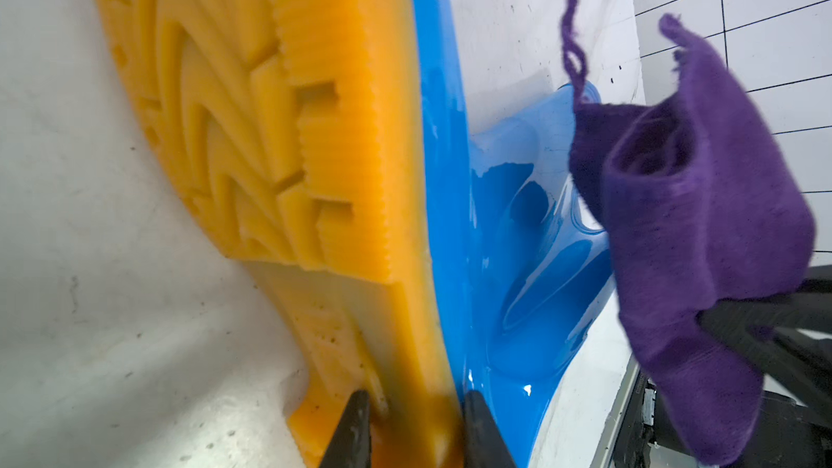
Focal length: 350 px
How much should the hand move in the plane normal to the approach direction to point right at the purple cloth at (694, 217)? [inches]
Right: 3.8 in, then up: 1.3 in
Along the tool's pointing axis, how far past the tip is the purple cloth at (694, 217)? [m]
Roughly 0.040 m
